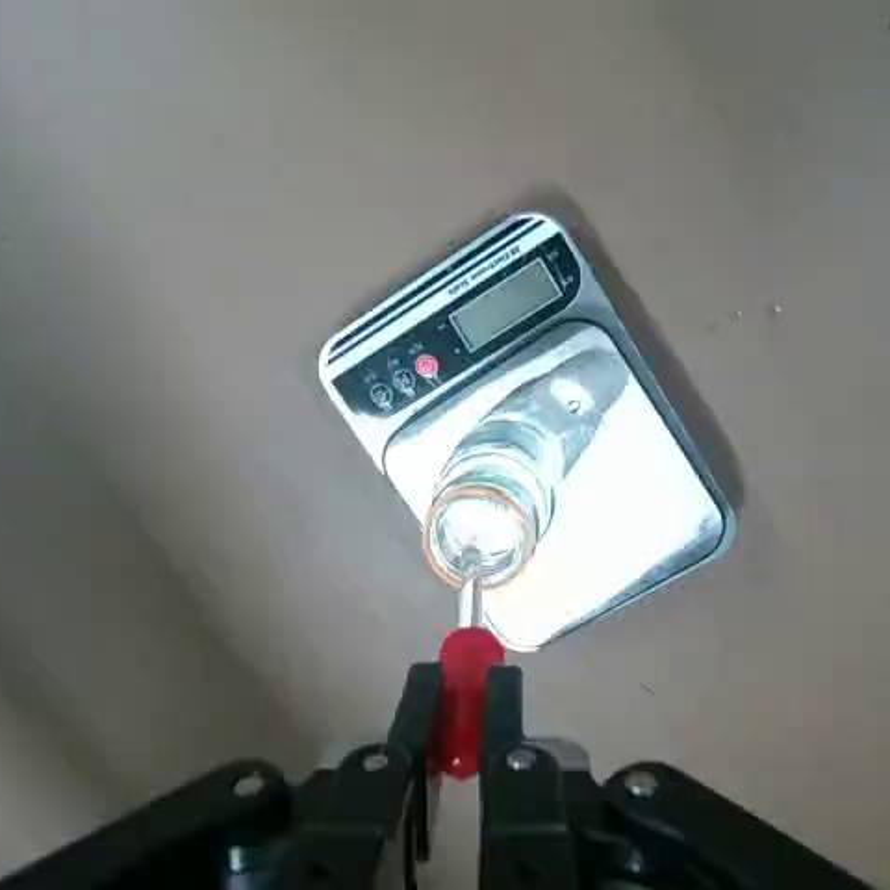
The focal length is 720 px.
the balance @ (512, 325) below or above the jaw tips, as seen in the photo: Above.
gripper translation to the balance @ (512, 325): 1.0 centimetres right, 9.2 centimetres up, 21.7 centimetres forward.
